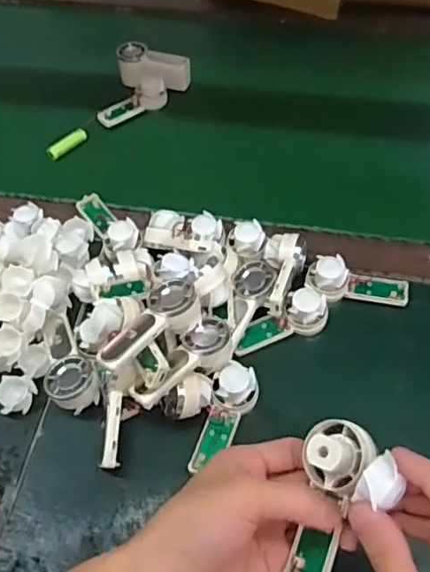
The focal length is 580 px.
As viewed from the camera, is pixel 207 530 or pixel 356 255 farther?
pixel 356 255

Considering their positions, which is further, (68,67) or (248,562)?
(68,67)

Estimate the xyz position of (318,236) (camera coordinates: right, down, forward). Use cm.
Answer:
(10.6, -5.1, 58.8)

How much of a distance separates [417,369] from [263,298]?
0.15 meters

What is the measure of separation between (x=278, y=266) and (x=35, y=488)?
0.891 ft

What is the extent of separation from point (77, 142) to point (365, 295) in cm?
38.0

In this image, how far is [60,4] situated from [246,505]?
32.75 inches

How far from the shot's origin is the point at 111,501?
0.45 meters

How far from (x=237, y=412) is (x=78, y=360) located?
0.14m

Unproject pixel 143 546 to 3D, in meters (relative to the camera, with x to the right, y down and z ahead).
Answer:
(-0.036, 0.132, 0.298)

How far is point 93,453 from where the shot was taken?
1.533ft

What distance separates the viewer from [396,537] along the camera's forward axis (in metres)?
0.28

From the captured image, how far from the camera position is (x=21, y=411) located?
0.48 metres

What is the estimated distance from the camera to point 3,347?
490 mm

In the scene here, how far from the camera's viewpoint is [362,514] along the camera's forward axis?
291mm

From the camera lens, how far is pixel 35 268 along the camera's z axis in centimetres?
52.2

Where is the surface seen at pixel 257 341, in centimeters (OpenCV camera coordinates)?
(3.8, 4.9, 51.5)

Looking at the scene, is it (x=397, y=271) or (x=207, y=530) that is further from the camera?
(x=397, y=271)

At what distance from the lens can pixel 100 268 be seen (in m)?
0.53

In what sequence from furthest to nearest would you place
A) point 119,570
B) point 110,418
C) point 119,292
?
1. point 119,292
2. point 110,418
3. point 119,570

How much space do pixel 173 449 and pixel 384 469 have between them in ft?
0.69

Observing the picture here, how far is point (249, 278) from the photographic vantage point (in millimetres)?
522

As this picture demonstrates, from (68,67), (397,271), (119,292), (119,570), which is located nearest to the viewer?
(119,570)
